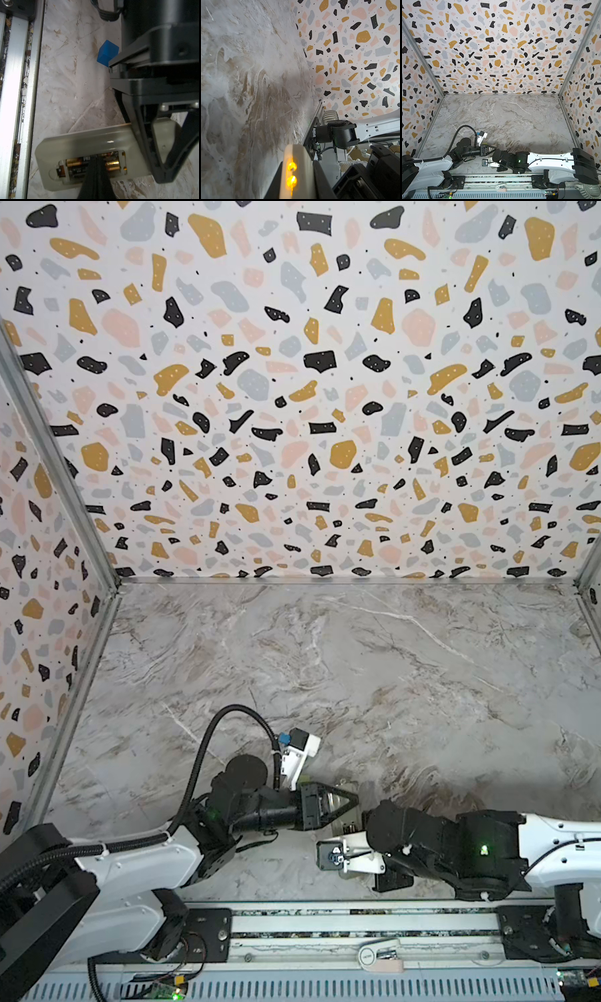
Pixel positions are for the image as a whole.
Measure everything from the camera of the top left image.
sideways and up-down fingertip shift to the remote control at pixel (86, 139) - Left: 7 millimetres, up: 16 millimetres.
the blue cube at pixel (107, 53) L/R of the fingertips - Right.
TCP correction for the aluminium rail at pixel (15, 86) - Left: 118 millimetres, up: 27 millimetres.
